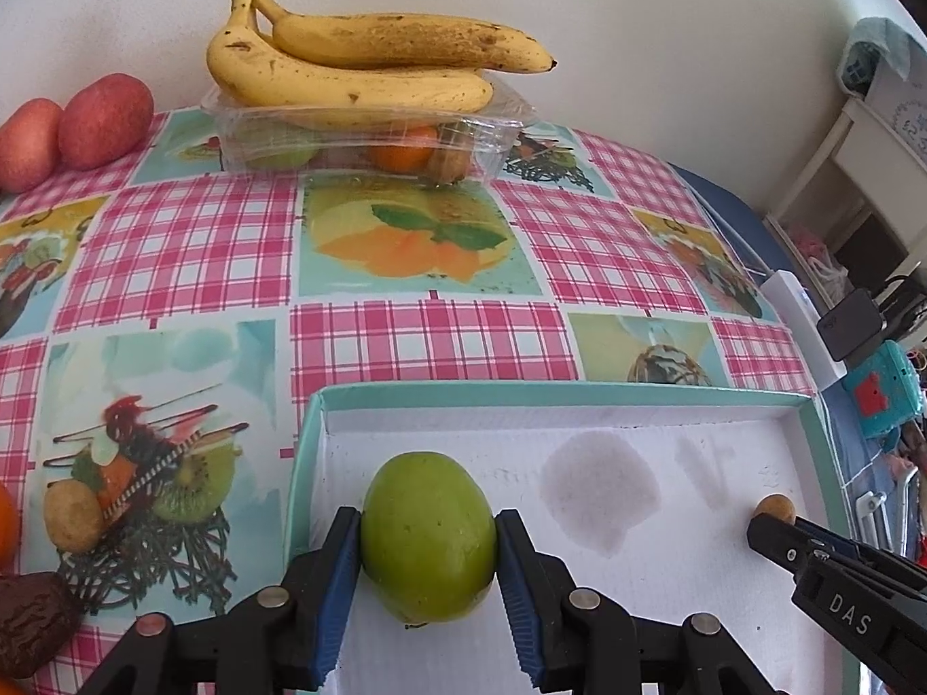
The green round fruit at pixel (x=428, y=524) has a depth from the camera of 10cm.
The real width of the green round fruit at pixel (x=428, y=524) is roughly 3cm.
